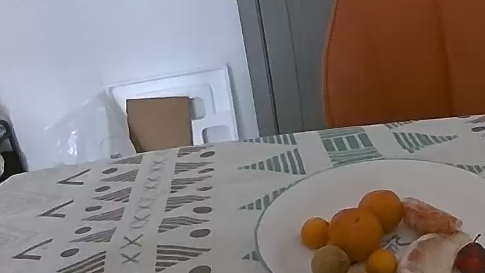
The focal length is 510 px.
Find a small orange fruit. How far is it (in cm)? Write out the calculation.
Pixel: (384, 203)
Endpoints: (369, 192), (400, 222)
Span in the image = sqrt((400 - 369)^2 + (222 - 192)^2) = 43 px
True span ≈ 3.5 cm
Depth = focal length * true span / span in the image = 510 * 3.5 / 43 = 41.5 cm
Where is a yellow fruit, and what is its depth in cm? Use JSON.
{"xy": [384, 261], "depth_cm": 34.1}
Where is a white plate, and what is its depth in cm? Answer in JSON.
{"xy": [470, 197], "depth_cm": 37.8}
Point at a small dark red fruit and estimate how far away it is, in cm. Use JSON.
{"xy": [470, 261], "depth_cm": 32.5}
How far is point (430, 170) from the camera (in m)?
0.418
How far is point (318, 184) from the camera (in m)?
0.439
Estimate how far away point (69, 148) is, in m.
1.829
